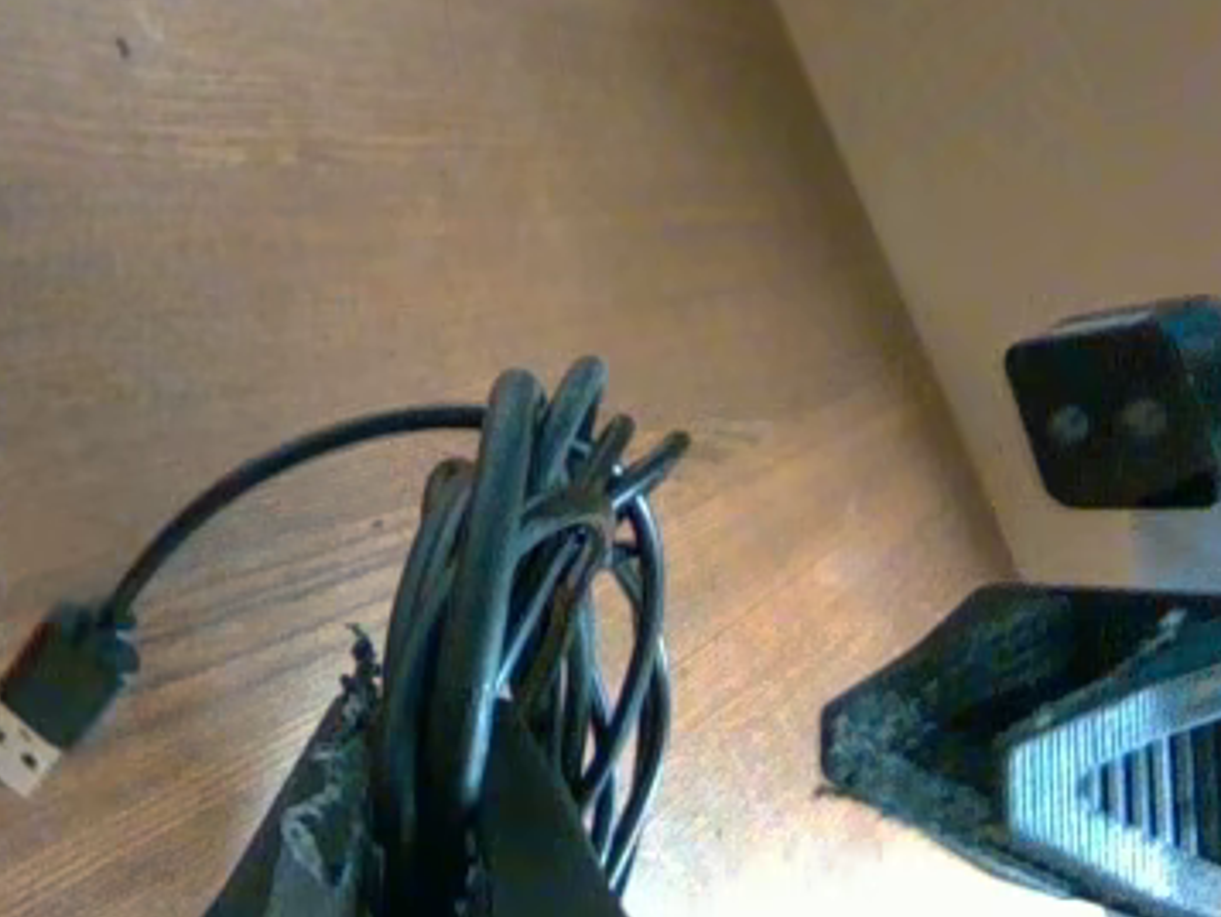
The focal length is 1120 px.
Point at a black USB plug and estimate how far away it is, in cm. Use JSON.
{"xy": [76, 665], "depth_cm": 28.4}
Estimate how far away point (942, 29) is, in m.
0.881
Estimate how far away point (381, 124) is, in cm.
46.7
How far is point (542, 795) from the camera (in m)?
0.075
